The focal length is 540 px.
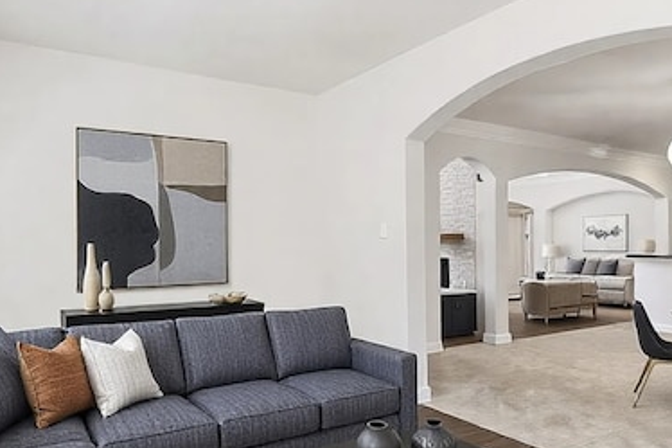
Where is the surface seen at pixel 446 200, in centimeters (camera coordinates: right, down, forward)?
(167, -34, 843)

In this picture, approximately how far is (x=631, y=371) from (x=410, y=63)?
3.59m

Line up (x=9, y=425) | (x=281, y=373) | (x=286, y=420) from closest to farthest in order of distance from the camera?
(x=9, y=425)
(x=286, y=420)
(x=281, y=373)

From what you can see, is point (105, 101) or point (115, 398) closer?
point (115, 398)

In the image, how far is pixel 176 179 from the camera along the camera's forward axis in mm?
4619

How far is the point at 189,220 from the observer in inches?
184

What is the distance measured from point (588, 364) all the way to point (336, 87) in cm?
374

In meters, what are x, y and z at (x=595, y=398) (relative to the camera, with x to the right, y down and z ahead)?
(2.04, 1.38, 4.36)

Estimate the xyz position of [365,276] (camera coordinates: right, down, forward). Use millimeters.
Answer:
(251, 465, 4795)

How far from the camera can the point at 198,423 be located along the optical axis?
2.42 meters

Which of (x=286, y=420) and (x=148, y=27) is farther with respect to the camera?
(x=148, y=27)

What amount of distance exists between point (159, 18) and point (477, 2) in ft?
6.81

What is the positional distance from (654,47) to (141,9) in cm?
380

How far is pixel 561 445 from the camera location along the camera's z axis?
11.0 ft

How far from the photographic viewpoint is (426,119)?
13.7 feet

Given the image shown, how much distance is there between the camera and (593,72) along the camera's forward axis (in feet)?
16.3

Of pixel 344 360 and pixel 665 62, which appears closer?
pixel 344 360

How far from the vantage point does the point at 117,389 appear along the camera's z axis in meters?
2.50

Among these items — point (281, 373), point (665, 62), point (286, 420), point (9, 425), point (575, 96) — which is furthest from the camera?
point (575, 96)

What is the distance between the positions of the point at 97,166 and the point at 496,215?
4.80m

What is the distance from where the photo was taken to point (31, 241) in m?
3.98

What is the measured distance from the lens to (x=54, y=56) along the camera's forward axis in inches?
163

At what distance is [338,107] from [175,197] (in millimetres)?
1740
